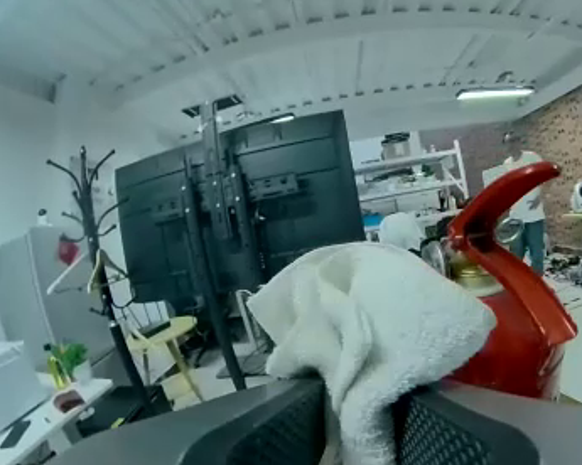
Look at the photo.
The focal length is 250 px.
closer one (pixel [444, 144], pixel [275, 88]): pixel [275, 88]
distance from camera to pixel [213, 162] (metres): 1.03
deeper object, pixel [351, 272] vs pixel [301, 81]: pixel [301, 81]
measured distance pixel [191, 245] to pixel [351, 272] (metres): 1.01
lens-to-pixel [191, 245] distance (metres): 1.02
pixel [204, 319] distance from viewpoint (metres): 2.81
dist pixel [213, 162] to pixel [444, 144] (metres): 3.70
